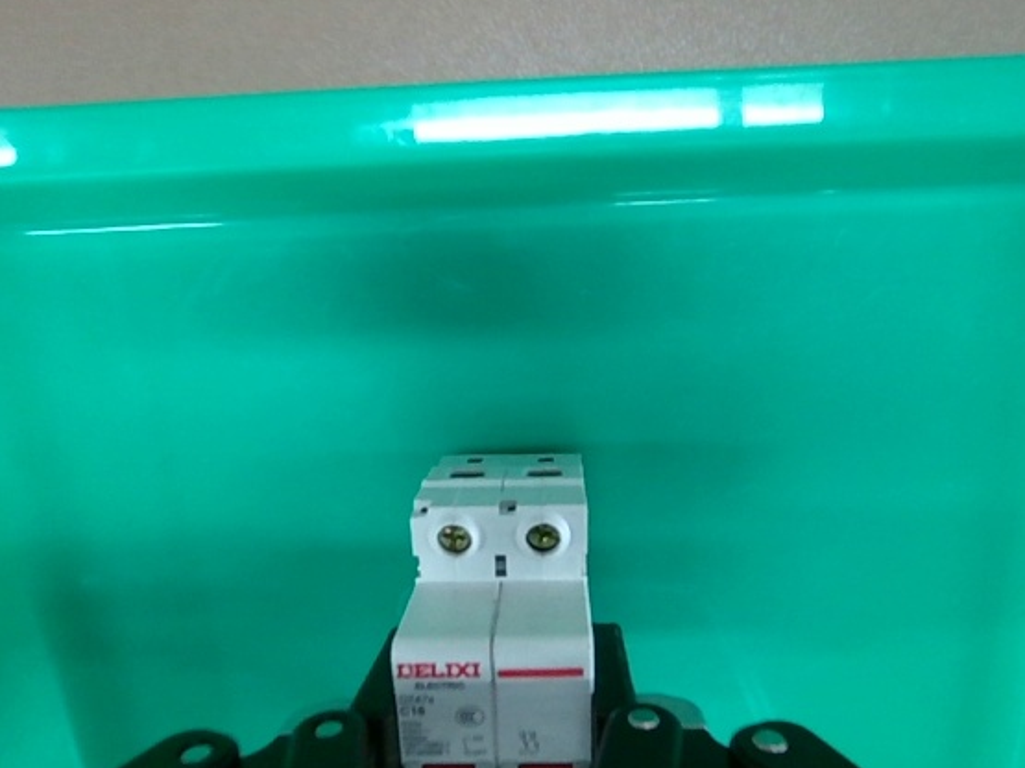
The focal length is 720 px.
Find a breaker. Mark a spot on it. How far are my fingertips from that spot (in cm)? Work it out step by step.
Where the fingertips would meet: pixel (504, 663), depth ≈ 16.4 cm
Breaker: pixel (492, 650), depth ≈ 12.6 cm
Ahead = object depth - fingertip depth = 12.6 - 16.4 = -3.8 cm
Right of the fingertips ≈ 0.0 cm
Down from the fingertips ≈ -1.6 cm
Distance = sqrt(ahead^2 + right^2 + down^2) = sqrt((-3.8)^2 + 0.0^2 + (-1.6)^2) = 4.1 cm
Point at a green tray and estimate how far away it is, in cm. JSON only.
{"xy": [819, 307], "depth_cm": 17.7}
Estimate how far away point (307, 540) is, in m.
0.197
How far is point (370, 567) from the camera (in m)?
0.199
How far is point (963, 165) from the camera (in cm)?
16.3
